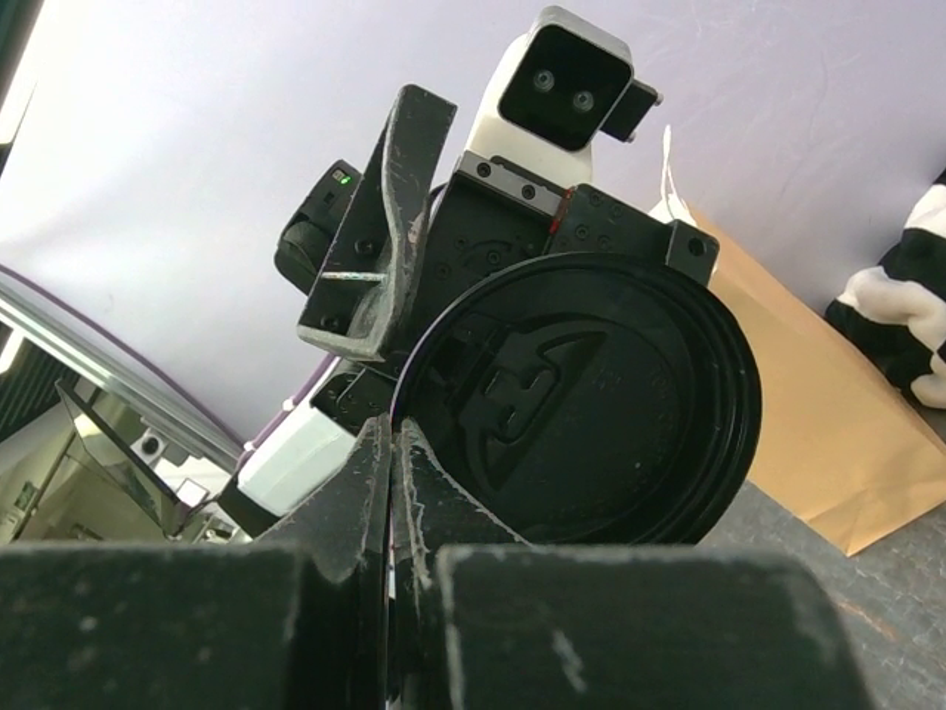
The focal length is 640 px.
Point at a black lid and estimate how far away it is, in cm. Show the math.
Location: (578, 392)
Endpoints: (467, 291), (726, 507)
Size in the image = √((726 − 467)² + (507 − 291)²) = 337 px
True size ≈ 8.4 cm
Depth = focal length × true size ÷ size in the image = 640 × 8.4 ÷ 337 = 16.0 cm
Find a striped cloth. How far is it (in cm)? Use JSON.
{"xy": [930, 309], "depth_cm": 54.9}
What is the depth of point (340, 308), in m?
0.22
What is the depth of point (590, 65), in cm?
24.6
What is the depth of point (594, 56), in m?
0.24
